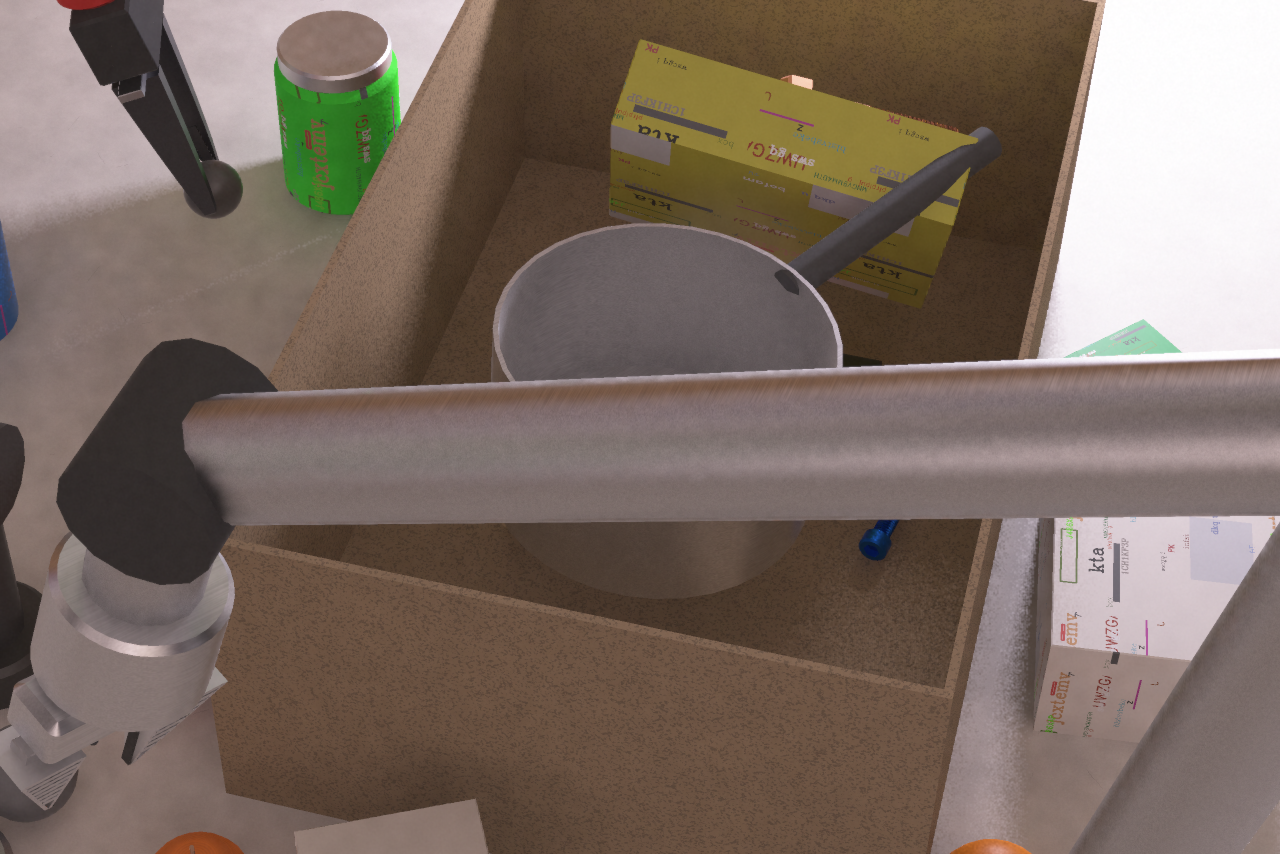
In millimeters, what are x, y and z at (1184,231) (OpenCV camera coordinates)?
(392, -141, 1833)

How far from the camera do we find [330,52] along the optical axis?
1.757m

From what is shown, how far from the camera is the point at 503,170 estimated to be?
181.4 centimetres

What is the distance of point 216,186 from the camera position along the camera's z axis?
66.94 inches

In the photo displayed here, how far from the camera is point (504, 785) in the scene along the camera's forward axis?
4.570 feet

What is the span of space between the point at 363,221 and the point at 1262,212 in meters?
0.709

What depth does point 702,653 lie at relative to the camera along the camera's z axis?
127.1 cm

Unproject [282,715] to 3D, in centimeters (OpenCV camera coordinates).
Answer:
(-19.7, 15.9, 140.0)

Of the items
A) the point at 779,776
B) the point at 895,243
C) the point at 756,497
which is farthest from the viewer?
the point at 895,243

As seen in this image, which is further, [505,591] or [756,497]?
[505,591]

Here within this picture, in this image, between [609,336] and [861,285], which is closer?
[609,336]

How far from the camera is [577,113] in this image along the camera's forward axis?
1.830 meters

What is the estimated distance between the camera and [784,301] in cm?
151.5

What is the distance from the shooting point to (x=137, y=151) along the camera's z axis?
187.3 cm

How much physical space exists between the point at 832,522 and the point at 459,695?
1.184 feet

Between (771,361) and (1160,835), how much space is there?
728mm

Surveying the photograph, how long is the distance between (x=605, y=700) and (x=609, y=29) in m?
0.616
